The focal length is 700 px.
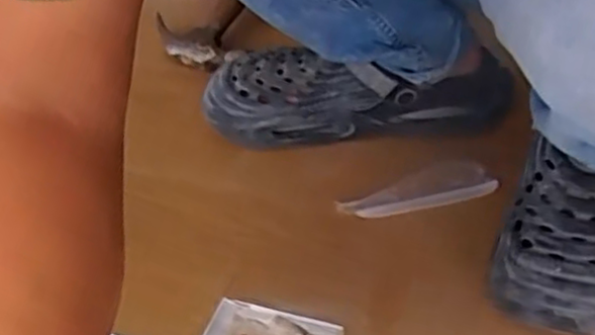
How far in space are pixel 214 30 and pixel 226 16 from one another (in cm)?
3.3

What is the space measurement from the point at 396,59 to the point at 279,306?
0.765 feet

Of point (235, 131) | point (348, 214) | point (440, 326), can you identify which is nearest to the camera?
point (440, 326)

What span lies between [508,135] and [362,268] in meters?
0.231

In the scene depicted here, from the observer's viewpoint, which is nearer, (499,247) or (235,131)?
(499,247)

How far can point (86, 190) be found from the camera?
0.350 m

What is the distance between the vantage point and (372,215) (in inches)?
23.76

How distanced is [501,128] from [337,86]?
0.576 feet

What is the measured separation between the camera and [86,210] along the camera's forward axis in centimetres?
34.7

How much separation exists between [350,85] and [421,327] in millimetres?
232

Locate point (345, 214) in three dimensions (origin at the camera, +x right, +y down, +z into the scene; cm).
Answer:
(4.2, 4.0, 60.3)

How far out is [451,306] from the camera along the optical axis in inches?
21.42

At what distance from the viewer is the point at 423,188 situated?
623 millimetres

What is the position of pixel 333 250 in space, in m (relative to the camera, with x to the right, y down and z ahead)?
(0.030, 0.068, 0.576)

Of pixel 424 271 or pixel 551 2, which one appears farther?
pixel 424 271

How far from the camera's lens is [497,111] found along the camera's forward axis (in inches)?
27.37

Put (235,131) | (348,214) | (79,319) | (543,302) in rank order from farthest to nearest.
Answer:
(235,131), (348,214), (543,302), (79,319)

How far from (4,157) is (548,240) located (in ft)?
1.177

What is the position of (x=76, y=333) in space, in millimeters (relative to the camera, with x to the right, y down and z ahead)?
(-104, 78, 326)

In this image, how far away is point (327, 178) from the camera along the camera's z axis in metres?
0.639

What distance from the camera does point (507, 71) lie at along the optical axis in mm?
693

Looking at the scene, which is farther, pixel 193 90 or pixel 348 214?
pixel 193 90

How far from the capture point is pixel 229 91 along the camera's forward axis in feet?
2.164
